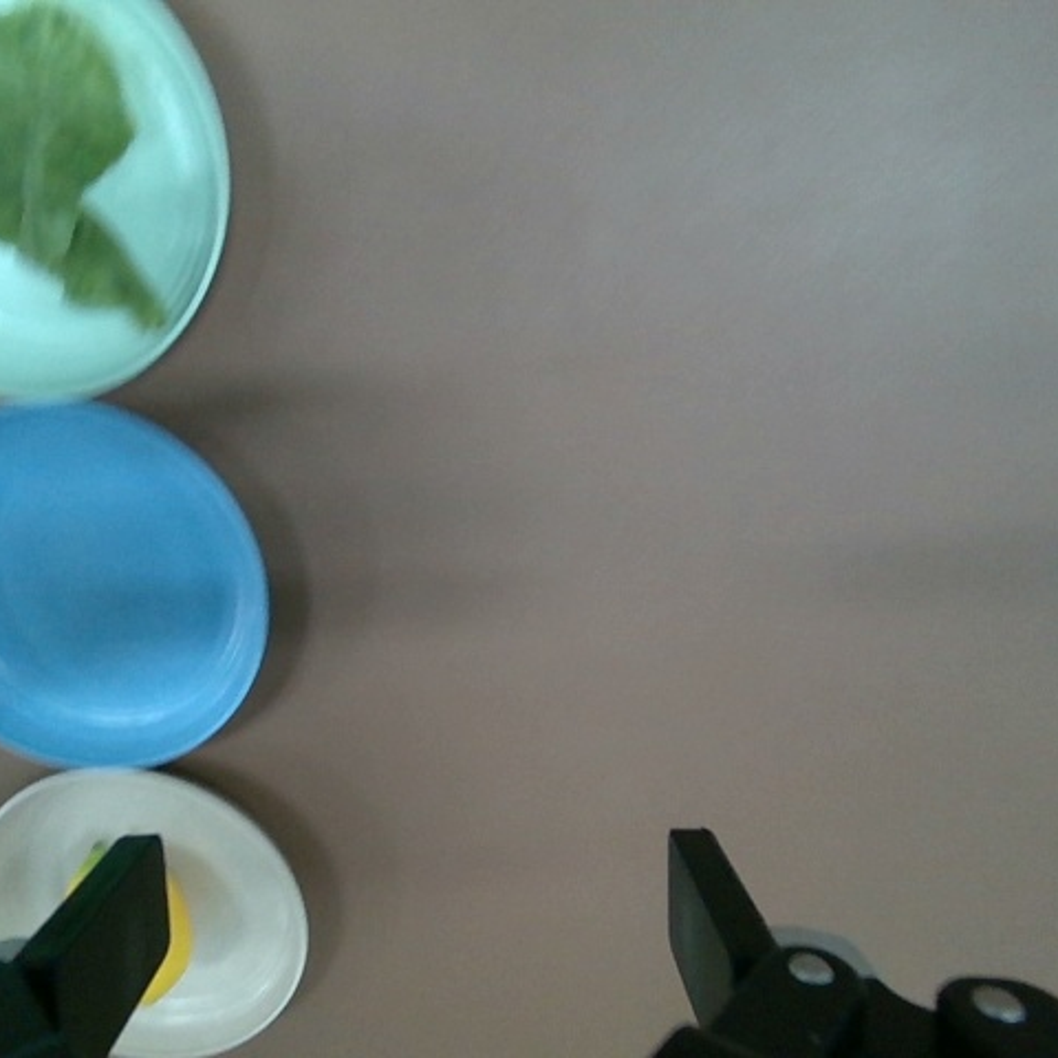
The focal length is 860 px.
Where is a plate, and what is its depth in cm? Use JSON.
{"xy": [78, 578], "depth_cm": 44.2}
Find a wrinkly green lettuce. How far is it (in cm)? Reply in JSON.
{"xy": [23, 93], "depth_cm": 37.0}
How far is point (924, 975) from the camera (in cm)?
48.2
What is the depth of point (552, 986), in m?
0.506
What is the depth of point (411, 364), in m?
0.412
